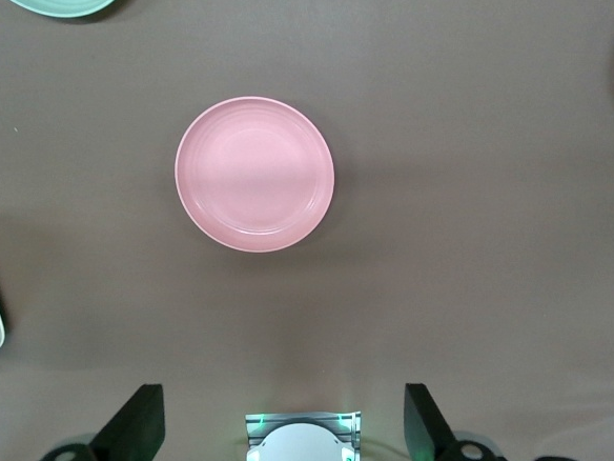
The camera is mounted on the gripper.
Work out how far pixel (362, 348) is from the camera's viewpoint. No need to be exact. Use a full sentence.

From the viewpoint of this photo, pixel (362, 348) is 64 cm away.

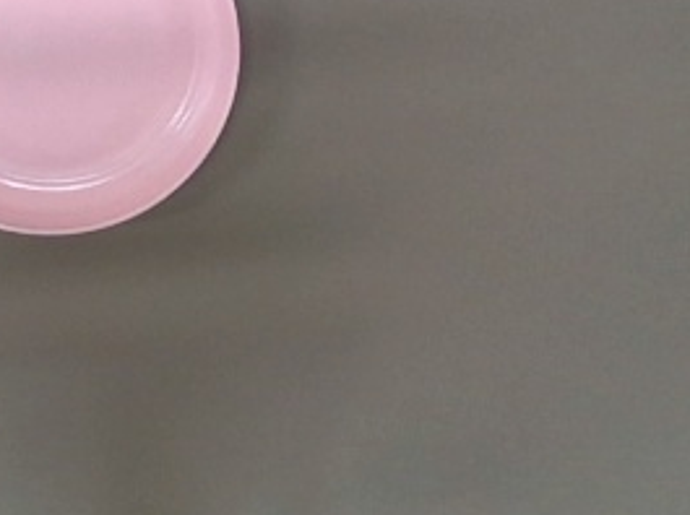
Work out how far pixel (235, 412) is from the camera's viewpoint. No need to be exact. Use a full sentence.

From the viewpoint of this photo, pixel (235, 412) is 62 cm away.

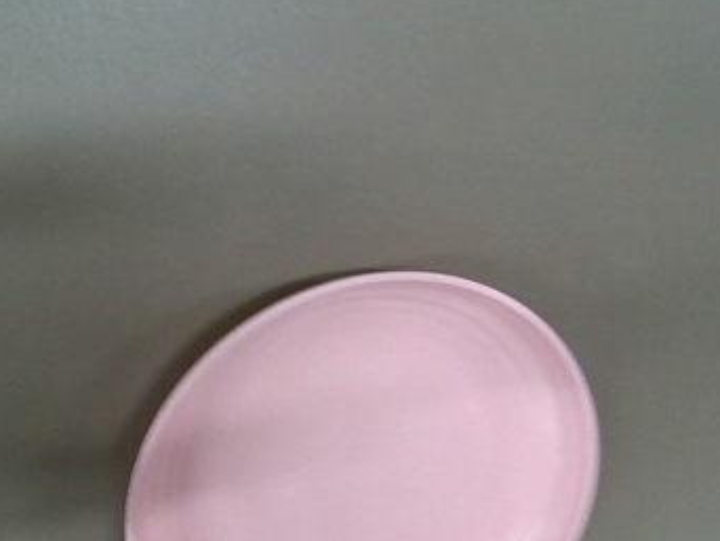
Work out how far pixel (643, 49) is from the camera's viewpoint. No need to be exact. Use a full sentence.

From the viewpoint of this photo, pixel (643, 49) is 34 cm away.

